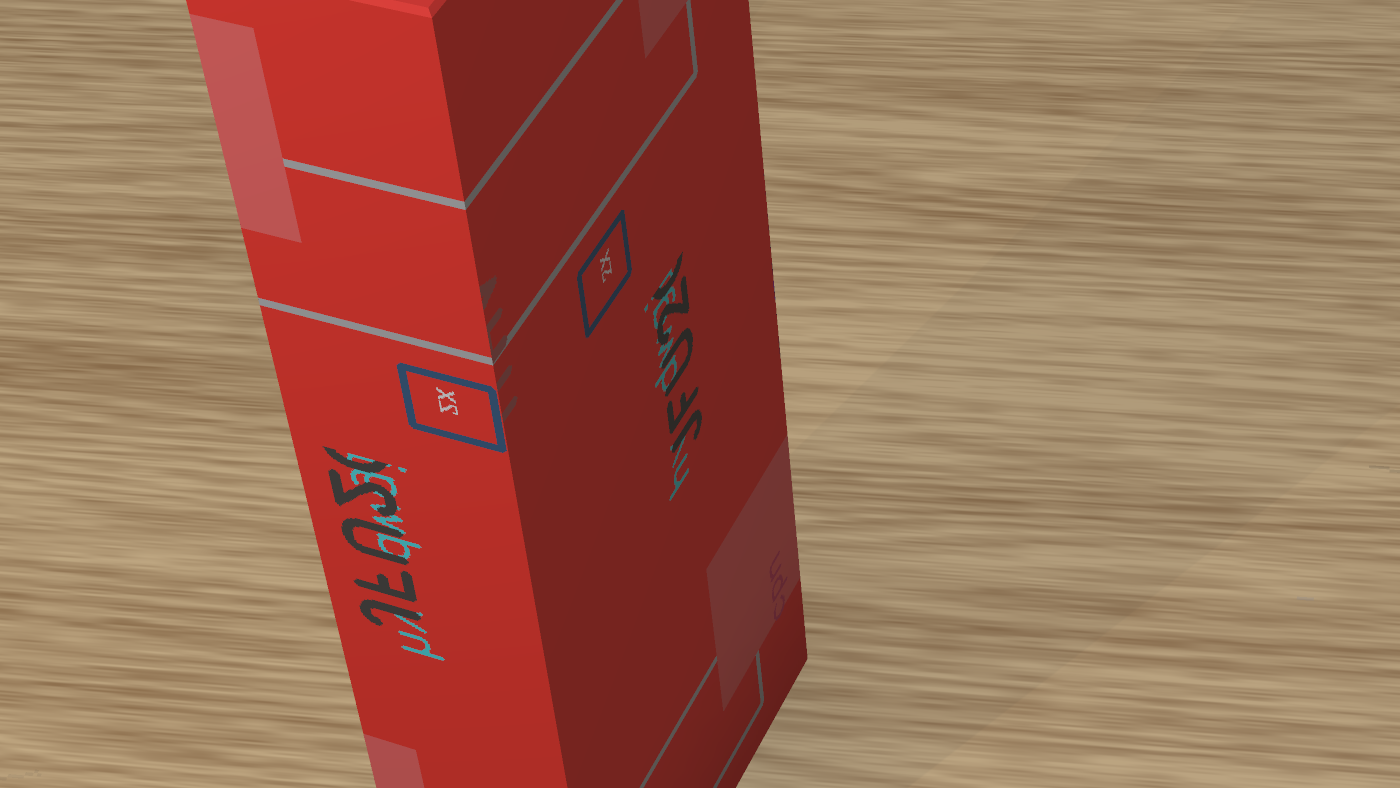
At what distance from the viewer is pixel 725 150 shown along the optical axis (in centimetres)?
47.4

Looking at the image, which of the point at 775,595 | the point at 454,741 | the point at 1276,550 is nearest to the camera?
the point at 454,741

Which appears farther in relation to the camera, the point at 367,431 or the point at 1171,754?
the point at 1171,754

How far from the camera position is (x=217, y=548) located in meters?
0.60

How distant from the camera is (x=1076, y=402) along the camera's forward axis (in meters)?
0.61

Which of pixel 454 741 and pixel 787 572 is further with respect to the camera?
pixel 787 572

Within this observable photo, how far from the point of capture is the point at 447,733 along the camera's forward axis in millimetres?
480

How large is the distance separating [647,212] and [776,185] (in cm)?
21.8

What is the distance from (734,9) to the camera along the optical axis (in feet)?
1.52

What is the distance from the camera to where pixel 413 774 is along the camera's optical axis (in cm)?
49.2

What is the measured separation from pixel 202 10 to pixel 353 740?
0.20 m

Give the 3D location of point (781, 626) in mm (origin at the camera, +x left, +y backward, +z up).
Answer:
(-14, -552, -41)

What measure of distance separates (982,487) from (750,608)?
0.265 feet

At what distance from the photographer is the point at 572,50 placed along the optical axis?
416mm

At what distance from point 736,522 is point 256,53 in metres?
0.15

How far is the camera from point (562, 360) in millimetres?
437

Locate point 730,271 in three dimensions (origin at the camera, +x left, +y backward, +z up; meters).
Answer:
(-0.005, -0.488, 0.019)

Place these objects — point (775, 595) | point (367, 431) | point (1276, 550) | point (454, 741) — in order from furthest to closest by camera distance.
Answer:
point (1276, 550)
point (775, 595)
point (454, 741)
point (367, 431)

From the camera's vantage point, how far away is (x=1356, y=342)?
619 mm

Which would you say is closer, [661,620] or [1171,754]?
[661,620]

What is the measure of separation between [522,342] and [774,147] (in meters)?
0.26

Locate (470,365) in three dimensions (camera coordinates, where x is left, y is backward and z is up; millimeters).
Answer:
(30, -418, 4)

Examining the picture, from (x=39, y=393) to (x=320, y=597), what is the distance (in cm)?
8.8
